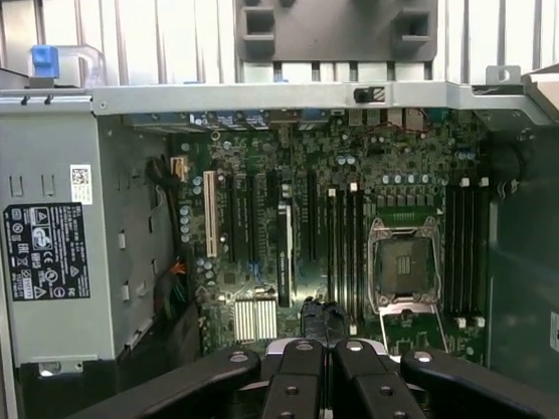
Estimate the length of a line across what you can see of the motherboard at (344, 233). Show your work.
Actual size ≈ 31.7 cm
Opposite edges: (179, 229), (486, 237)
Apparent size = √((486 − 179)² + (237 − 229)²) = 307 px
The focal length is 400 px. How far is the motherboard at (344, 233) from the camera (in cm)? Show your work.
Distance from the camera = focal length × actual size ÷ apparent size = 400 × 31.7 ÷ 307 = 41.3 cm
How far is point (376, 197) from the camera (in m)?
0.406
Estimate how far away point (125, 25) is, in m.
0.401
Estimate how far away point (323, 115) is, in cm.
28.9
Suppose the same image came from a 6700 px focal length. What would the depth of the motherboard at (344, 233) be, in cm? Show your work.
Distance from the camera = focal length × actual size ÷ apparent size = 6700 × 31.7 ÷ 307 = 691.8 cm
